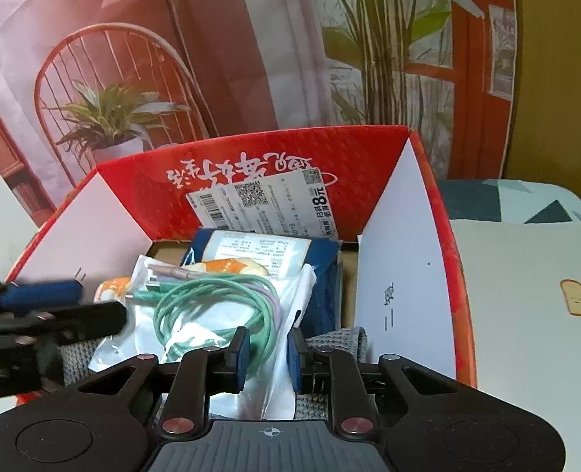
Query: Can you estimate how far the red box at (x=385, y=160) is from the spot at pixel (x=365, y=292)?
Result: Roughly 9.9 centimeters in a straight line.
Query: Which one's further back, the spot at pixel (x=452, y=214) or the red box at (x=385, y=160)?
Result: The spot at pixel (x=452, y=214) is more distant.
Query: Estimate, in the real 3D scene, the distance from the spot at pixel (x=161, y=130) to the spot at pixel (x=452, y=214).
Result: ~48.2 centimeters
